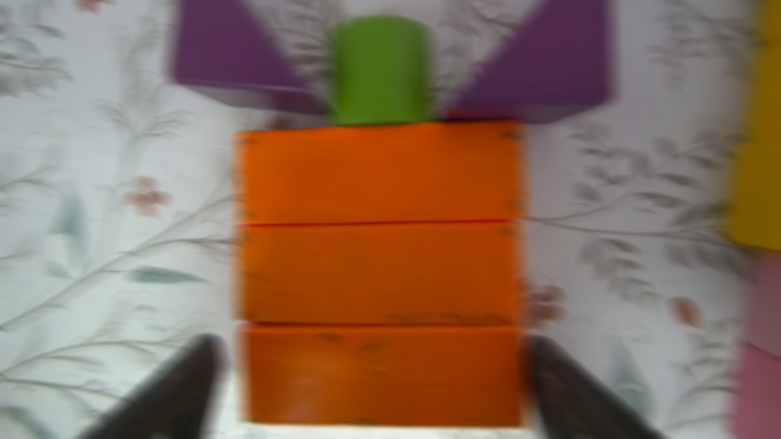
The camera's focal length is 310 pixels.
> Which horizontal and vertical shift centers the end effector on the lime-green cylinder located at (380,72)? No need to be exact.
Right by 1 millimetre, up by 72 millimetres.
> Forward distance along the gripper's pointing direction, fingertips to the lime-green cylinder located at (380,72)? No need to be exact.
36 millimetres.
